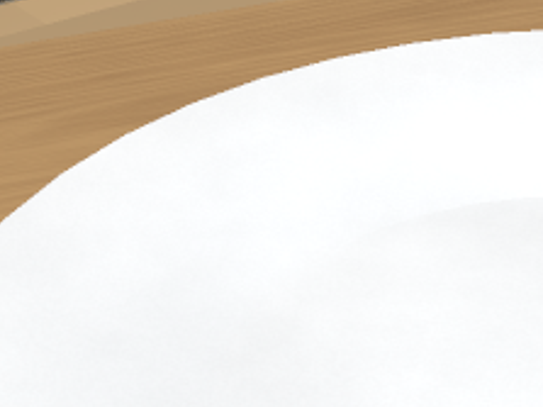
Can you tell how far the spot at <88, 84> is from the camera?
Approximately 34.2 centimetres.
Tell me how far into the scene the plate at <471, 354> sits, measured from the camera.
Approximately 20.0 centimetres.
Kindly provide the distance between the spot at <6, 227> and the plate at <471, 354>.
Approximately 9.6 centimetres.
Which has the larger distance to the camera, the spot at <305, 398> or the spot at <254, 213>?
The spot at <254, 213>.
